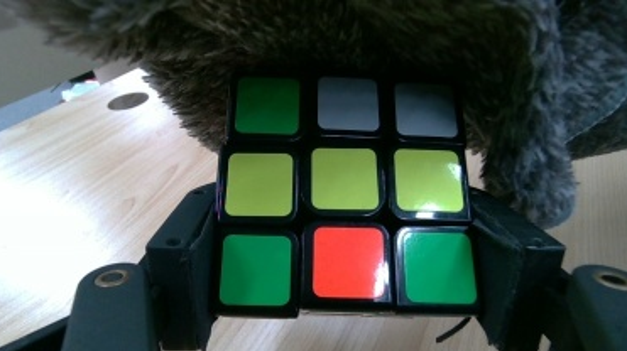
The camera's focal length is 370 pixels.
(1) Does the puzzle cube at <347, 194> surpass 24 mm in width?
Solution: Yes.
